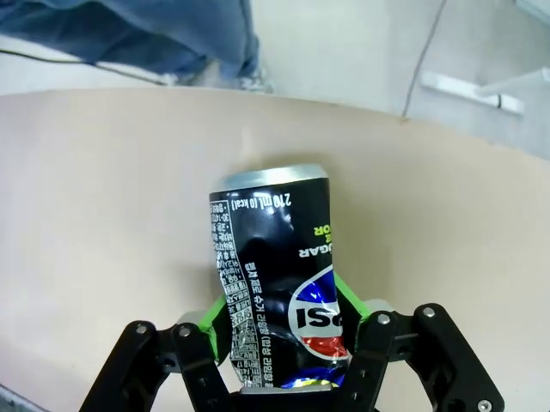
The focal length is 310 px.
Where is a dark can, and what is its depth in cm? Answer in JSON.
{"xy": [270, 215], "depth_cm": 10.7}
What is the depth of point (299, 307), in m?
0.11
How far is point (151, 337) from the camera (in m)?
0.10
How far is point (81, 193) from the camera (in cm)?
16.2
